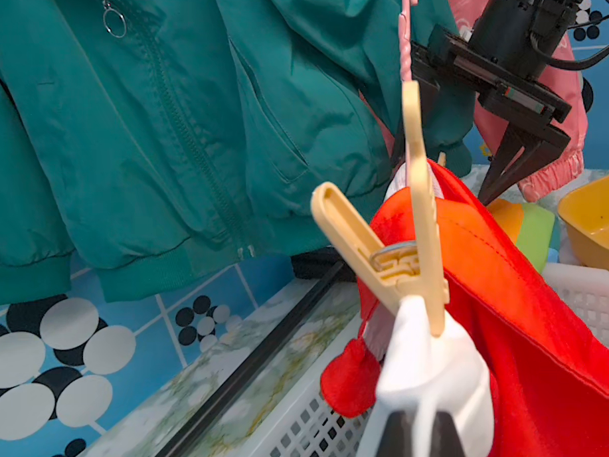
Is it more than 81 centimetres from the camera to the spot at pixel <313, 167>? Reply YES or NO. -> NO
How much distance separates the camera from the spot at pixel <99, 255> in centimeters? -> around 42.3 centimetres
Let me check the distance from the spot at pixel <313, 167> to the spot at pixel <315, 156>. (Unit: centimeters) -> around 1.0 centimetres
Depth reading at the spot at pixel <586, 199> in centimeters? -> around 52.0 centimetres
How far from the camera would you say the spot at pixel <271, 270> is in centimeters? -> around 76.9 centimetres
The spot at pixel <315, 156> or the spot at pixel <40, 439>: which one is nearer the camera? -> the spot at pixel <315, 156>
